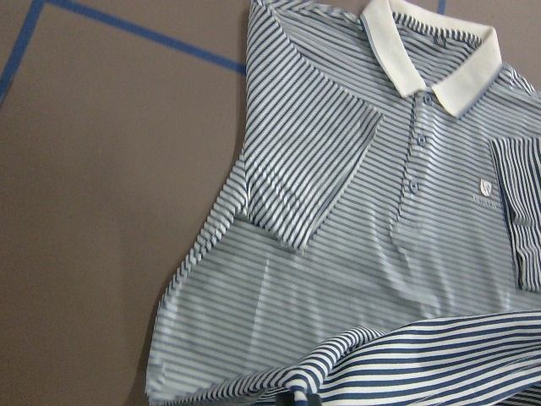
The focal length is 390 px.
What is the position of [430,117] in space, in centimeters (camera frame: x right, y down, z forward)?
(17.9, -9.8, 44.1)

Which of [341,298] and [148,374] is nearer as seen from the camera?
[148,374]

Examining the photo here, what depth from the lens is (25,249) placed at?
0.32 meters

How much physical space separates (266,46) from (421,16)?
0.661 ft

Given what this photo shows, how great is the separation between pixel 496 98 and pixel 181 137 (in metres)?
0.38

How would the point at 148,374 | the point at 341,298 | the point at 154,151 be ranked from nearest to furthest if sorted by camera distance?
the point at 148,374 < the point at 154,151 < the point at 341,298

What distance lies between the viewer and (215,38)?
389 millimetres

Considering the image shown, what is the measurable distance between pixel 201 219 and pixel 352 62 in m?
0.24

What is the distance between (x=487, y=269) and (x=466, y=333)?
217 millimetres

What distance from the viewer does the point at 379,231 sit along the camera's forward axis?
0.41 meters

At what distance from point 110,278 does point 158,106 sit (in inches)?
6.26

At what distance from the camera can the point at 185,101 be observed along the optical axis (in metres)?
0.37

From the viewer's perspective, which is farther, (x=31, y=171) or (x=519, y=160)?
(x=519, y=160)

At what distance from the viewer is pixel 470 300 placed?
415mm

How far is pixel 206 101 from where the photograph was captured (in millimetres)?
374

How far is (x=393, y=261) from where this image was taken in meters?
0.41

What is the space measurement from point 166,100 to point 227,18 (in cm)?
11.1

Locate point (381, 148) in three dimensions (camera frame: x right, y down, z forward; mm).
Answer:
(119, -61, 421)

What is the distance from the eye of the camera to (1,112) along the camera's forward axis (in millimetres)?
329

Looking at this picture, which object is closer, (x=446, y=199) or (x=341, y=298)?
(x=341, y=298)

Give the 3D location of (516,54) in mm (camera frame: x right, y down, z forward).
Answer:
(306, -188, 488)

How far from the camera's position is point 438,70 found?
1.497 feet

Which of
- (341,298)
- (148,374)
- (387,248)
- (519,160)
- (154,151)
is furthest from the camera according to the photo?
(519,160)
